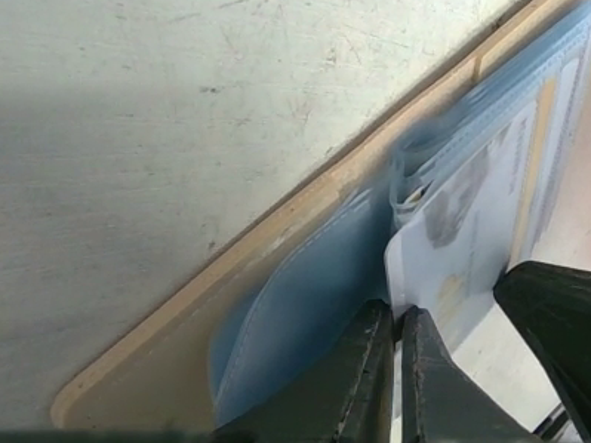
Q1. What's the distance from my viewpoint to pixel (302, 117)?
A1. 109 millimeters

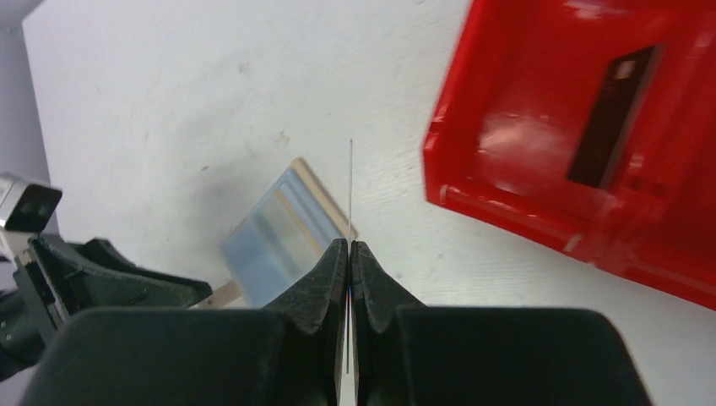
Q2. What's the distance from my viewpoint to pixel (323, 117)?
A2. 367 millimeters

